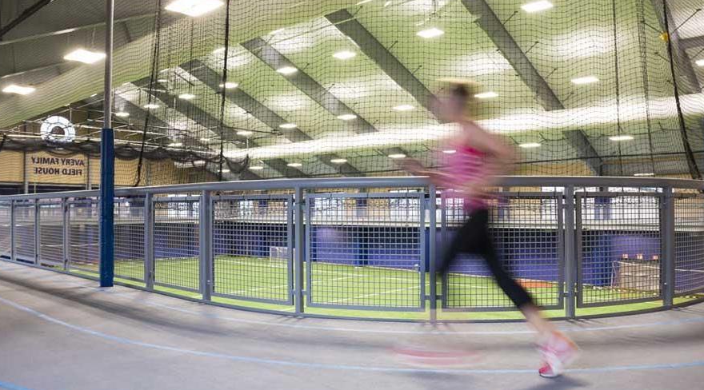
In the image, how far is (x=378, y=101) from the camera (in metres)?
20.1

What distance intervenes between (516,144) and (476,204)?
57.2 feet

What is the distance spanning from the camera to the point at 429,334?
4.28 meters

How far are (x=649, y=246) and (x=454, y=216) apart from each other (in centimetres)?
213

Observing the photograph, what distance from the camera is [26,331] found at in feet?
14.8

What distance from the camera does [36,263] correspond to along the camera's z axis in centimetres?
944

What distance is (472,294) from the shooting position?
4.89m

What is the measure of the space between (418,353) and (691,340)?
7.01 feet

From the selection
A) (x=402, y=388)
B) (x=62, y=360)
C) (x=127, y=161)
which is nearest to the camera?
(x=402, y=388)

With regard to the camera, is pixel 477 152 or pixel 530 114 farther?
pixel 530 114

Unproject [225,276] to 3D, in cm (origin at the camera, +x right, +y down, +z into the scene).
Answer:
(-142, 91, 583)

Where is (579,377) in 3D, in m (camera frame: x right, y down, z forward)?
(1.38, 1.10, 3.11)

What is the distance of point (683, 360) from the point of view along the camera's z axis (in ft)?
11.3

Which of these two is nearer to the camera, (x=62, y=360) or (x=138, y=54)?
(x=62, y=360)

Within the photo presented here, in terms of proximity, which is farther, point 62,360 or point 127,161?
point 127,161

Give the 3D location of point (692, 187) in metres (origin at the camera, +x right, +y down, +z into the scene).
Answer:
(3.53, -0.08, 5.34)

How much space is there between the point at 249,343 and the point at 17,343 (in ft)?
5.94

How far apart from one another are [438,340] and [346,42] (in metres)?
14.1

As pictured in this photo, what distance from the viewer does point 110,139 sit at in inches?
284

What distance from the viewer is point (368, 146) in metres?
19.8

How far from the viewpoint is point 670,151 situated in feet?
62.0

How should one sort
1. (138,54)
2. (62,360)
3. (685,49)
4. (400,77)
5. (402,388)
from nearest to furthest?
1. (402,388)
2. (62,360)
3. (138,54)
4. (685,49)
5. (400,77)

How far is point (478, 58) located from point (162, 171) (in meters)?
15.5
